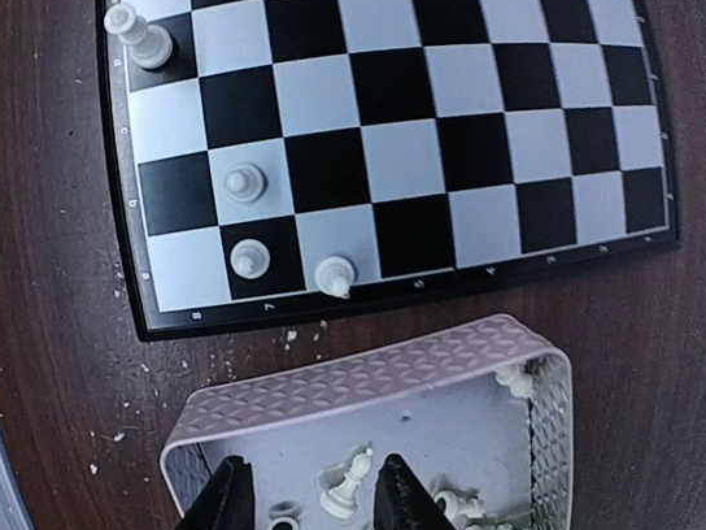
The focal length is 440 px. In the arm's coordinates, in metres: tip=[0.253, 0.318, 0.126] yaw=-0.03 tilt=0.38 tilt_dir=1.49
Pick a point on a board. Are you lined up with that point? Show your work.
Board: pixel (443, 96)
Going straight down, the gripper lands at: (308, 350)
Gap right in the image ≈ 0.058 m
Gap up in the image ≈ 0.111 m
Image right, in the arm's axes = (cos(yaw), sin(yaw)) = (cos(-0.03), sin(-0.03)) = (1.000, -0.030)
Image up, in the arm's axes = (-sin(yaw), cos(yaw)) = (0.030, 1.000)
Move = gap right × image right + gap up × image up = 0.058 × (1.000, -0.030) + 0.111 × (0.030, 1.000) = (0.061, 0.109) m
New position = tip + move = (0.253, 0.318) + (0.061, 0.109) = (0.314, 0.427) m
Length of the move = √(0.061² + 0.109²) = 0.125 m
Lined up (within 0.02 m)? 0.125 ≥ 0.02, so no
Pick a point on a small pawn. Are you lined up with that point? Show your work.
Small pawn: pixel (148, 42)
Going straight down, the gripper lands at: (308, 350)
Gap right in the image ≈ -0.062 m
Gap up in the image ≈ 0.133 m
Image right, in the arm's axes = (cos(yaw), sin(yaw)) = (cos(-0.03), sin(-0.03)) = (1.000, -0.030)
Image up, in the arm's axes = (-sin(yaw), cos(yaw)) = (0.030, 1.000)
Move = gap right × image right + gap up × image up = -0.062 × (1.000, -0.030) + 0.133 × (0.030, 1.000) = (-0.058, 0.135) m
New position = tip + move = (0.253, 0.318) + (-0.058, 0.135) = (0.195, 0.453) m
Length of the move = √((-0.058)² + 0.135²) = 0.147 m
Lined up (within 0.02 m)? 0.147 ≥ 0.02, so no
